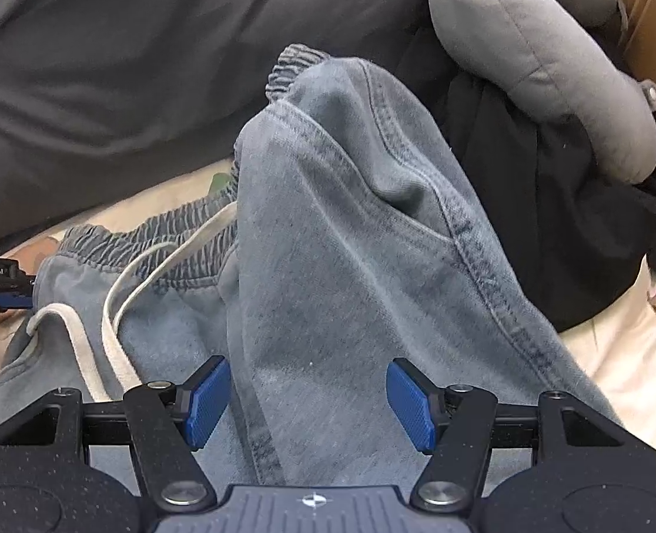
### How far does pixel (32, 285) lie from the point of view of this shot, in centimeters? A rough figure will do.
28 centimeters

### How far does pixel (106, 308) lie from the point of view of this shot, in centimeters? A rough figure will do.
25 centimeters

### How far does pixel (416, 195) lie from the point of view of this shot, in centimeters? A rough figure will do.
22 centimeters

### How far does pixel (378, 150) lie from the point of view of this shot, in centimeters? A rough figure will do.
23 centimeters

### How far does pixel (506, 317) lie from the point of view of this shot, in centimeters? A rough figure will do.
21 centimeters

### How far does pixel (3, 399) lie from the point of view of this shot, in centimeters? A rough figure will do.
24 centimeters

